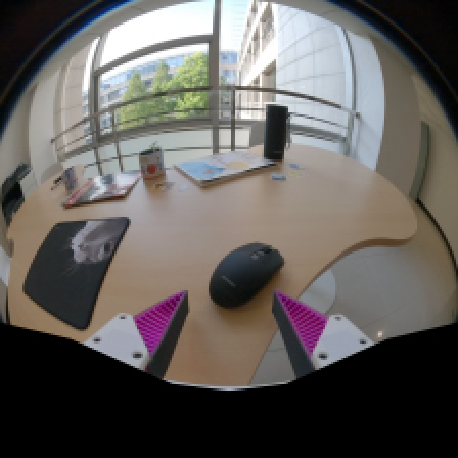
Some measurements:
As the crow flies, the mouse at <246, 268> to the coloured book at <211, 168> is 0.374 m.
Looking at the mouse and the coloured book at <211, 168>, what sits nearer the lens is the mouse.
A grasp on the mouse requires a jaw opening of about 0.057 m.
